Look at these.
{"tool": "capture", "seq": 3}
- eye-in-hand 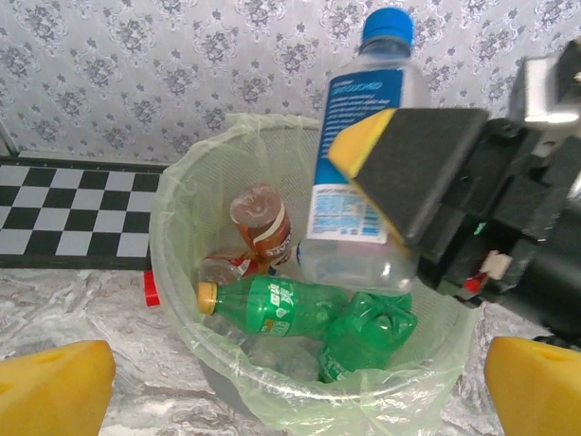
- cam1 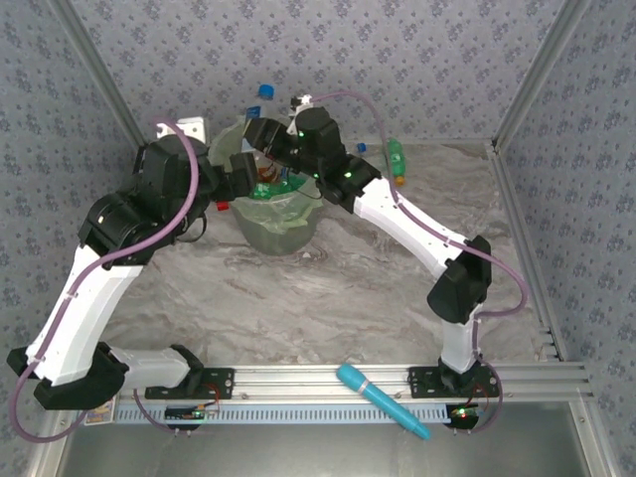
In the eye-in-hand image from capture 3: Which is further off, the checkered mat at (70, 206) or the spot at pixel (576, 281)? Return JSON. {"result": "checkered mat at (70, 206)"}
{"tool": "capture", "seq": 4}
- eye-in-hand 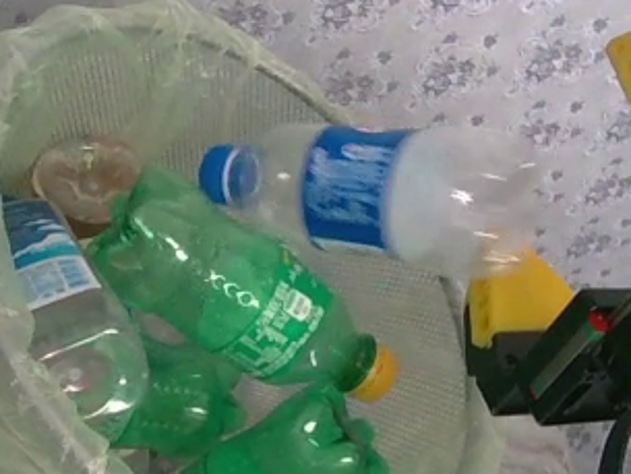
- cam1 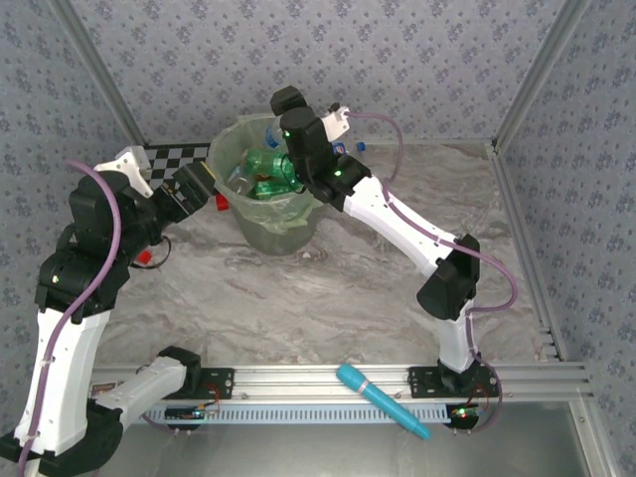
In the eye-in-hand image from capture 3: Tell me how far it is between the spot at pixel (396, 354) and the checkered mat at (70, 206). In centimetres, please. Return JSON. {"result_cm": 50.1}
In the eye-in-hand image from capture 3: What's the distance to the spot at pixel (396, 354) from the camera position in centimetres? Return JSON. {"result_cm": 34.0}
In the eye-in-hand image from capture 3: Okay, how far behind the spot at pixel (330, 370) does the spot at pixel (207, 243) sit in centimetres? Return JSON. {"result_cm": 5.9}
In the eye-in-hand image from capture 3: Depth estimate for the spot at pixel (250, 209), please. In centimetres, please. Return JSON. {"result_cm": 39.5}
